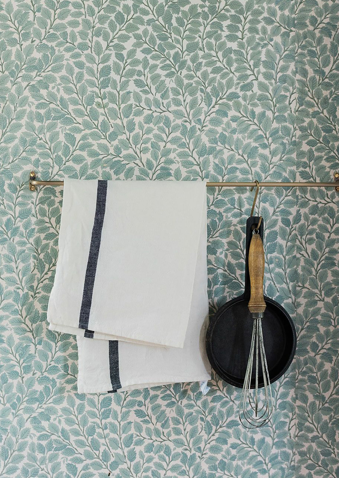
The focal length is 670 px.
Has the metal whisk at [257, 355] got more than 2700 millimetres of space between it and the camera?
no

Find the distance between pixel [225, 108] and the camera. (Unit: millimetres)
1241 millimetres

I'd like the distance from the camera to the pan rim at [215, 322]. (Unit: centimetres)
116.7 centimetres

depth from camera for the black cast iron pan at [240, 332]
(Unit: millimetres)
1184 millimetres

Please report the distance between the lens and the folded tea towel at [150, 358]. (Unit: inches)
45.8 inches

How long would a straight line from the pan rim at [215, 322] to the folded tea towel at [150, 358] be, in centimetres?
13.0 centimetres

